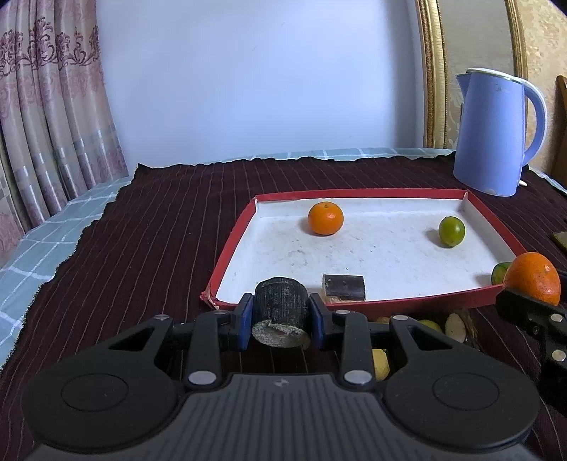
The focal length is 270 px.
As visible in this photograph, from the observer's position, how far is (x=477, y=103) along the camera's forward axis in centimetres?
32.3

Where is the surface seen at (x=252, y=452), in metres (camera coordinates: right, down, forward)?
(-0.005, 0.041, 0.037)

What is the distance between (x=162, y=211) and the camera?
43.1 centimetres

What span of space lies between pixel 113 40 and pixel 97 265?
3.353 feet

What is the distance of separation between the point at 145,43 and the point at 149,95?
223mm

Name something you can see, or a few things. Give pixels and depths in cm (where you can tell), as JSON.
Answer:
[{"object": "round green fruit", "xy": [451, 232], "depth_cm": 24.9}, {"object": "curtain", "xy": [46, 121]}, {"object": "red tray", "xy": [226, 257], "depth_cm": 25.2}, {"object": "dark cut chunk", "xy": [280, 312], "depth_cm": 12.4}, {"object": "blue kettle", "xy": [496, 131], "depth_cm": 31.8}, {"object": "dark striped cloth", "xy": [141, 240], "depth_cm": 35.3}]

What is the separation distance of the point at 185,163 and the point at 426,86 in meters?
0.893

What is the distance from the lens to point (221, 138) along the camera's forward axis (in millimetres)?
898

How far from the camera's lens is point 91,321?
0.725ft

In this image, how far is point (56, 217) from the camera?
0.519 meters

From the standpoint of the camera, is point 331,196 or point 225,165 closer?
point 331,196

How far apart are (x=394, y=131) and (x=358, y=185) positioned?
19.83 inches

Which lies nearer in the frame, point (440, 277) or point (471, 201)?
point (440, 277)

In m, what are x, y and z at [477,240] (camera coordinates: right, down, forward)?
(0.244, 0.006, 0.263)

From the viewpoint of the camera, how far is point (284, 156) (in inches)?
24.36

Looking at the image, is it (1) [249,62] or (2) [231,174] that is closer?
(2) [231,174]

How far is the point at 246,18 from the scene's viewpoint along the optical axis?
641mm

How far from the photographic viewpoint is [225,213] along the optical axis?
0.393 meters
